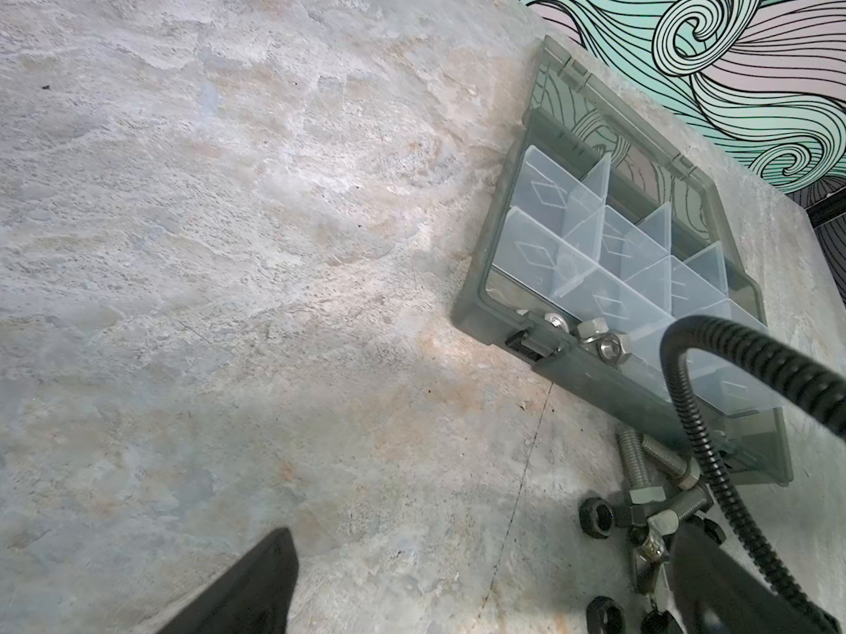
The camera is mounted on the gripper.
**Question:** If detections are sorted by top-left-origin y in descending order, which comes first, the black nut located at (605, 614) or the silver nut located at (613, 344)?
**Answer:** The black nut

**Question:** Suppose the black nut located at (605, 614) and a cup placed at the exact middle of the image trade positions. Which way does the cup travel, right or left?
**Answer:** Right

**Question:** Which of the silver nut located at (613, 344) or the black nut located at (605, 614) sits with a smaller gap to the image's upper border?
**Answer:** The silver nut

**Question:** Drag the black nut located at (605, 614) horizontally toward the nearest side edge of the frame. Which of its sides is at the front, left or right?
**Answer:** Right

